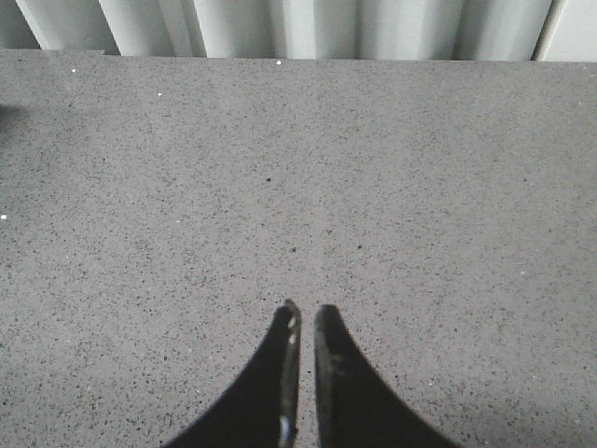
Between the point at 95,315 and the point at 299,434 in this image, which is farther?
the point at 95,315

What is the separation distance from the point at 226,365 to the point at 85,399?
10.6cm

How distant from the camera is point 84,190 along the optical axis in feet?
1.580

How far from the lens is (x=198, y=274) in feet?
1.342

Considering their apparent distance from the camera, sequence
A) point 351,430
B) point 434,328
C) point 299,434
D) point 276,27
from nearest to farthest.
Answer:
point 351,430 < point 299,434 < point 434,328 < point 276,27

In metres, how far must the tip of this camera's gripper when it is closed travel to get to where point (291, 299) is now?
0.274

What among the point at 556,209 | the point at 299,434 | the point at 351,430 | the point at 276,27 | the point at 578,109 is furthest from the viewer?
the point at 276,27

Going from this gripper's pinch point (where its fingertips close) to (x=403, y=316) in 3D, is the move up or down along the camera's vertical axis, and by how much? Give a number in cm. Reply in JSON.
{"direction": "down", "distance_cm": 5.2}

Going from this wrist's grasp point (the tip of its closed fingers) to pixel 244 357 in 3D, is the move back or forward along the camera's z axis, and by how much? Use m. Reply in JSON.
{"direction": "forward", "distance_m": 0.242}

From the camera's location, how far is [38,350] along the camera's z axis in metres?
0.372

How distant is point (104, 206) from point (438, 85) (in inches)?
15.95

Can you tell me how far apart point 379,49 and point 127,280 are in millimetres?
423

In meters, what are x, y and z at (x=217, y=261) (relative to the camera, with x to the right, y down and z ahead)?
(-0.077, 0.043, 0.416)

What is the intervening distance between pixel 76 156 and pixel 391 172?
0.348 m

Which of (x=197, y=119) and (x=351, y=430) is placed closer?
(x=351, y=430)

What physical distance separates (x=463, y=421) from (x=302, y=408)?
276 millimetres

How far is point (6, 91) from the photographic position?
603 millimetres

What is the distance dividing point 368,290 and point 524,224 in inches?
6.31

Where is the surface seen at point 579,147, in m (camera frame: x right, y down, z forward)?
(0.287, -0.069, 0.476)

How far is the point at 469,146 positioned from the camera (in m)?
0.488

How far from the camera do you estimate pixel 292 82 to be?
0.578 m

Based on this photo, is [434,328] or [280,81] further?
[280,81]

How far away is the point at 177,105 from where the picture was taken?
56.3 cm

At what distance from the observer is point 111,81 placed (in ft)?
1.977

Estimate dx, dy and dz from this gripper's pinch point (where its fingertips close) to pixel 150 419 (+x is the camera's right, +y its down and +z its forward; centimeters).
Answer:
(-11.0, 11.7, 21.7)

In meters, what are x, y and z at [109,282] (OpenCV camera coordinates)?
(-0.171, 0.061, 0.409)

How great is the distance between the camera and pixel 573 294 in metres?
0.375
